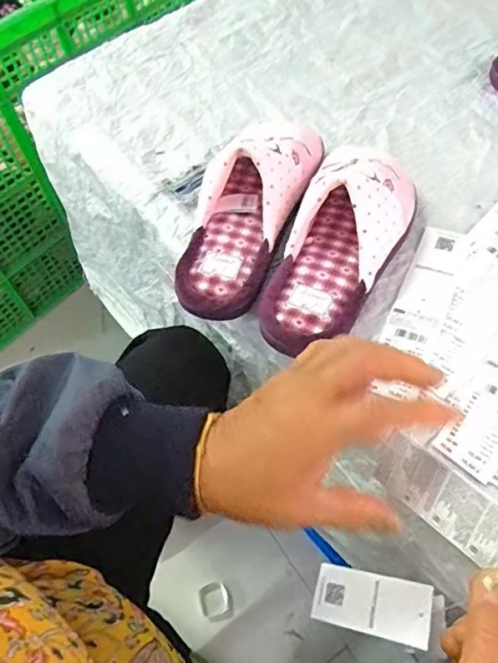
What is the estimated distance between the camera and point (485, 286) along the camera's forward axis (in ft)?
1.479

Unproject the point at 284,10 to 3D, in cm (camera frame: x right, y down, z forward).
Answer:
(4.9, -44.3, 70.8)

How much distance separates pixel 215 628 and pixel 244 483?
2.044ft

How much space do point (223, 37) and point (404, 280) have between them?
1.474ft

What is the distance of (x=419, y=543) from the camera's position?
1.329 feet

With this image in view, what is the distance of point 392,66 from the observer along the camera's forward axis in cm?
64.2

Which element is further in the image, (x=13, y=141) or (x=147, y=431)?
(x=13, y=141)

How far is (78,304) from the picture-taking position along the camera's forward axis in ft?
3.458

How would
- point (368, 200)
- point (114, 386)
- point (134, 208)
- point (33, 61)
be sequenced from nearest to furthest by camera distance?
1. point (114, 386)
2. point (368, 200)
3. point (134, 208)
4. point (33, 61)

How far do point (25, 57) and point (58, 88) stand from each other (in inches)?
8.69

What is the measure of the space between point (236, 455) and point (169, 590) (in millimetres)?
631

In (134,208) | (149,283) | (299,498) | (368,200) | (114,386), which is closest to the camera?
(299,498)

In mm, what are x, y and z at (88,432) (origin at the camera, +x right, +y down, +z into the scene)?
(-94, 59, 301)

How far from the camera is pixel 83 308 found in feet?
3.441

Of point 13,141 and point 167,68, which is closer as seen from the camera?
point 167,68

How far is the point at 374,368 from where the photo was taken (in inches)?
11.19

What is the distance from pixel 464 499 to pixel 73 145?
549 millimetres

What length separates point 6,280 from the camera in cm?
97.7

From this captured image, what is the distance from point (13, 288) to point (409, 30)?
81.1cm

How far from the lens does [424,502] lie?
299mm

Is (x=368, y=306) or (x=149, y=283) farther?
(x=149, y=283)

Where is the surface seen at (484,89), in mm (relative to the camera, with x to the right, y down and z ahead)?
(276, -284, 601)

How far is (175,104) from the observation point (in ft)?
2.024
